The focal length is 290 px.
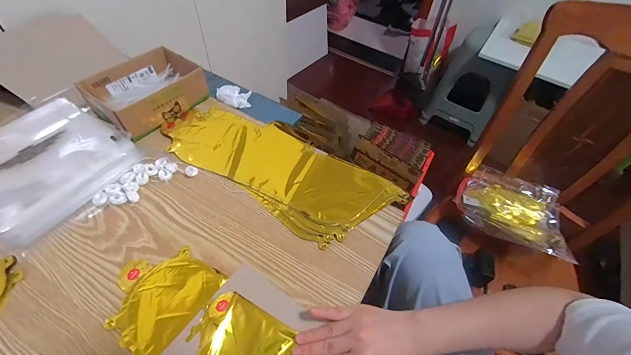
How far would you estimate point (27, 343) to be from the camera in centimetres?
33.2

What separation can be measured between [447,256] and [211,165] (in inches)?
16.29

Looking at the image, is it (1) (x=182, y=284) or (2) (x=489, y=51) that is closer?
(1) (x=182, y=284)

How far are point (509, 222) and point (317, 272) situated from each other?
648mm

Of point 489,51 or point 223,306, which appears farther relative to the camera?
point 489,51

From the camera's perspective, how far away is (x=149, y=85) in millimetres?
611

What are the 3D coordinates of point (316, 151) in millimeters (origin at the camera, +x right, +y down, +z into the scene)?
(2, -49, 547)

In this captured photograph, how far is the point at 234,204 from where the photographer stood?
46.2 cm

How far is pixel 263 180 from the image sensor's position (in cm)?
49.0

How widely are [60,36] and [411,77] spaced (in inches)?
66.50

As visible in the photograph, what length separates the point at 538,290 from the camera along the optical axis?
368 mm

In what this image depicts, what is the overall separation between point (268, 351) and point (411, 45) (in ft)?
6.333

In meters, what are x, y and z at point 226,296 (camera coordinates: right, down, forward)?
(-0.112, 0.151, 0.366)

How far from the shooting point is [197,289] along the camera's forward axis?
1.241 feet

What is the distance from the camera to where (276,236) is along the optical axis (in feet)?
1.424

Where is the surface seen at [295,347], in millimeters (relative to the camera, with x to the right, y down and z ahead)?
(-24, 199, 338)

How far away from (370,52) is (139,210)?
2225 millimetres

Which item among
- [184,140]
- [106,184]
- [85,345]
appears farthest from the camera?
[184,140]

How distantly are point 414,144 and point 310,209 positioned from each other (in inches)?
22.91

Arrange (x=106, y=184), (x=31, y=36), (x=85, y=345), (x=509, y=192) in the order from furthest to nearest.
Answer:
1. (x=509, y=192)
2. (x=31, y=36)
3. (x=106, y=184)
4. (x=85, y=345)

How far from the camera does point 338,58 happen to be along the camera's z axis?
8.091ft

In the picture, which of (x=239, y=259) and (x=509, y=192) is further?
(x=509, y=192)

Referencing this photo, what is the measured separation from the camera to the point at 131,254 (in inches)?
15.79
